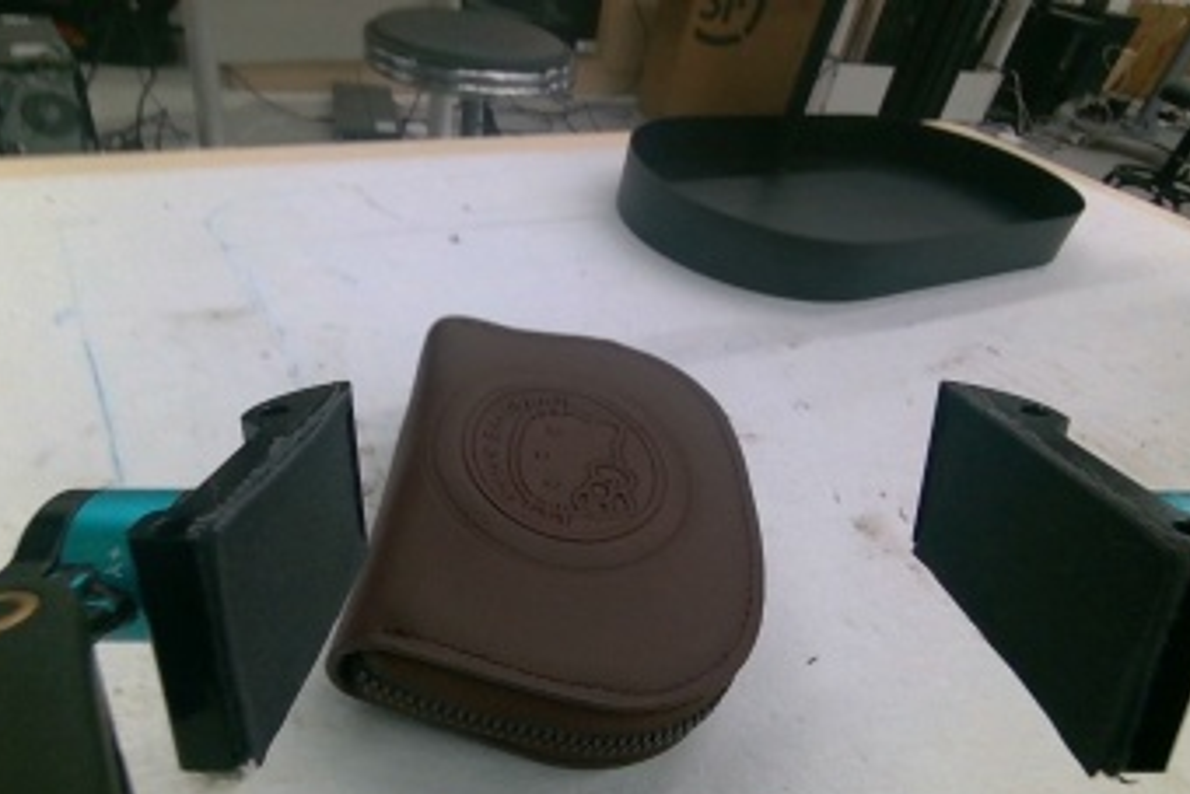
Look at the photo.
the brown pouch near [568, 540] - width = 8.3 centimeters.
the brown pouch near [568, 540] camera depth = 16.0 centimeters.
